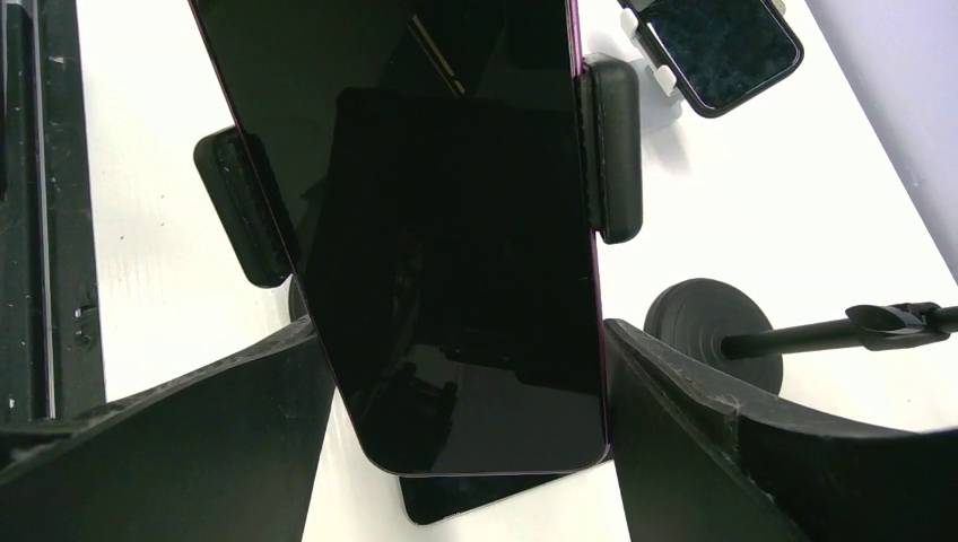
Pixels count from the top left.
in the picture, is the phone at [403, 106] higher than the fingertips yes
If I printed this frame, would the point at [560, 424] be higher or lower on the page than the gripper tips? lower
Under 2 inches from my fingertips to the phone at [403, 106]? no
